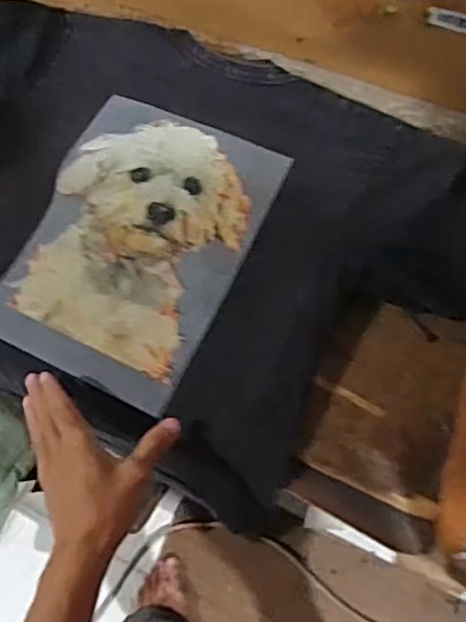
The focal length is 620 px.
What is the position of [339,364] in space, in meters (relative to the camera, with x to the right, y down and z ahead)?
(0.098, 0.046, 0.583)

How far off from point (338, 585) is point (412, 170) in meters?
0.996

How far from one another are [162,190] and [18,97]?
0.668ft

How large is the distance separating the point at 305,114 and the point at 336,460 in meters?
0.362

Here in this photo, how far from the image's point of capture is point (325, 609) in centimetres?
133.5

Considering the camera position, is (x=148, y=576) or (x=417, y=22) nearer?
(x=417, y=22)

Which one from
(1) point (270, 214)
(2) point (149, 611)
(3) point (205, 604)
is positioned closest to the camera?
(1) point (270, 214)

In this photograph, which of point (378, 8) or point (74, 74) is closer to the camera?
point (378, 8)

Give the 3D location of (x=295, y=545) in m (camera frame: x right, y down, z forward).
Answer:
(0.127, 0.474, 1.362)

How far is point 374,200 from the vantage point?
605mm

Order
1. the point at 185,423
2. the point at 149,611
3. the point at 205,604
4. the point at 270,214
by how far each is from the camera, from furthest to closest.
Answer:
1. the point at 205,604
2. the point at 149,611
3. the point at 270,214
4. the point at 185,423

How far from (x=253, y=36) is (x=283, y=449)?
0.465 metres

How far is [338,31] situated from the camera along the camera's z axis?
2.072 ft

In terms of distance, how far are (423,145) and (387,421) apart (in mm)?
284

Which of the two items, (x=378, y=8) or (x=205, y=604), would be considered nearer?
(x=378, y=8)

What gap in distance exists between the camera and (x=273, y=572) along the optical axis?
1.348m

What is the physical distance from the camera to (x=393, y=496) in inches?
21.40

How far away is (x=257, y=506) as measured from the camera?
58.2 centimetres

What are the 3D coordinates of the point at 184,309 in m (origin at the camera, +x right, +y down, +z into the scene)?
(-0.047, -0.004, 0.596)

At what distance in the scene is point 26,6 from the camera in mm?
686

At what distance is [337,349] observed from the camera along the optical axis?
1.908 ft

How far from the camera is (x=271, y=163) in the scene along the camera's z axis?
0.645 metres

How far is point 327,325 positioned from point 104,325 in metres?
0.211
